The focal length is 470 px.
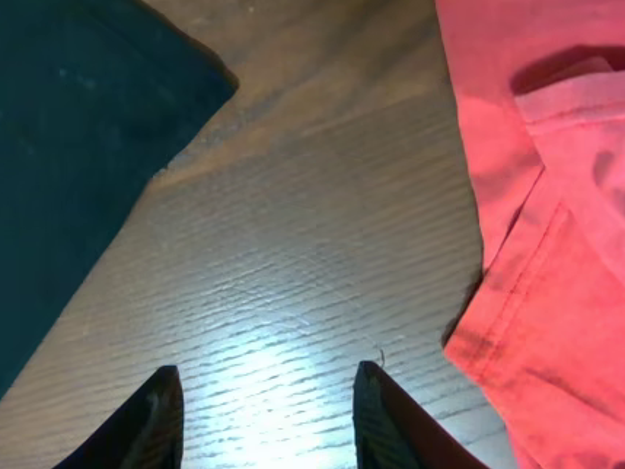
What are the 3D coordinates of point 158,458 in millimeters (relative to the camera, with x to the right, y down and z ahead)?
(-26, 37, 76)

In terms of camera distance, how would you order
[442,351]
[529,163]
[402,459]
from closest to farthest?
[402,459], [529,163], [442,351]

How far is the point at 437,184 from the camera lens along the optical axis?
210 mm

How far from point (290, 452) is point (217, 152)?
0.153 meters

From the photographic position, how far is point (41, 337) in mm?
242

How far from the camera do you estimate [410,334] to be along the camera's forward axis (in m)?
0.223

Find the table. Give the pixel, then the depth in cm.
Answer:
(284, 259), 22.2 cm

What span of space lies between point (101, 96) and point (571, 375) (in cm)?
24.6

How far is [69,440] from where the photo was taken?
0.825 feet

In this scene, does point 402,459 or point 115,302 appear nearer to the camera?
point 402,459

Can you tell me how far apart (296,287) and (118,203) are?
3.81 inches

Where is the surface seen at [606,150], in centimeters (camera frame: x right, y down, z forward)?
(10.8, -3.1, 18.5)

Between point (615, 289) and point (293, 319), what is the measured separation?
13.6 centimetres

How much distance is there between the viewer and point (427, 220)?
0.213 meters

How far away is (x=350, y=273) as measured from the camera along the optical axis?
22.0 cm

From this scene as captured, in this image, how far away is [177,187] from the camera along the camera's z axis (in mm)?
221

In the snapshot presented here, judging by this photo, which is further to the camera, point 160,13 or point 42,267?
point 42,267

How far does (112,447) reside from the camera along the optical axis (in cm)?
6.1
